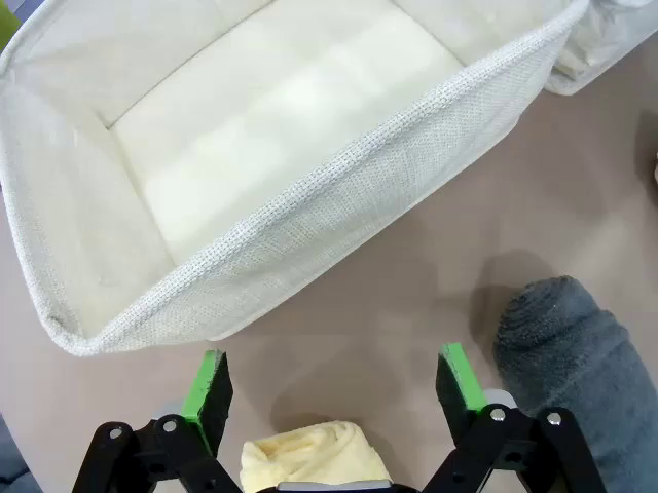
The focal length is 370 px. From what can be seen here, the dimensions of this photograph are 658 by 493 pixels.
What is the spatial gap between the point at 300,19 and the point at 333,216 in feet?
0.723

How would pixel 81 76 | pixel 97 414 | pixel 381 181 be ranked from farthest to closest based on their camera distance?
pixel 97 414, pixel 81 76, pixel 381 181

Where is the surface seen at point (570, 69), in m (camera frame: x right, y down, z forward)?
(0.177, -0.134, 0.210)

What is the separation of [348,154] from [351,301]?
145 mm

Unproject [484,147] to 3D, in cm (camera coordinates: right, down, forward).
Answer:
(9.7, -6.5, 21.2)

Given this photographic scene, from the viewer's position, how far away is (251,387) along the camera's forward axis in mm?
243

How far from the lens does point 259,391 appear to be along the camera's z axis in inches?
9.54

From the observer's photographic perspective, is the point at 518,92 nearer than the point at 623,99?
Yes

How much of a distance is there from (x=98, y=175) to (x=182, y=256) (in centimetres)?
8.6

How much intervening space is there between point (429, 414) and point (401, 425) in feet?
0.066

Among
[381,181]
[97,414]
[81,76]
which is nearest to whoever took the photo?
[381,181]

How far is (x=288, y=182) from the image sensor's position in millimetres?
253

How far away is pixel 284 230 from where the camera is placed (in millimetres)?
124

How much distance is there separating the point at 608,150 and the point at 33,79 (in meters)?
0.420

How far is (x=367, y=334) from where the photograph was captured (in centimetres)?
23.8

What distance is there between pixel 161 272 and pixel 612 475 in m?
0.319

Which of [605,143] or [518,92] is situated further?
[605,143]

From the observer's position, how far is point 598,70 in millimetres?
225

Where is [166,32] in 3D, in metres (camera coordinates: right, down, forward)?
(-0.126, -0.171, 0.236)

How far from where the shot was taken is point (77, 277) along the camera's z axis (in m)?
0.152

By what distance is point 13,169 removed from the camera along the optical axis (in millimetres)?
140

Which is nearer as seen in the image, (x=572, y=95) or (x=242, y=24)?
(x=572, y=95)

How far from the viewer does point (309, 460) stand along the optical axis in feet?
0.654
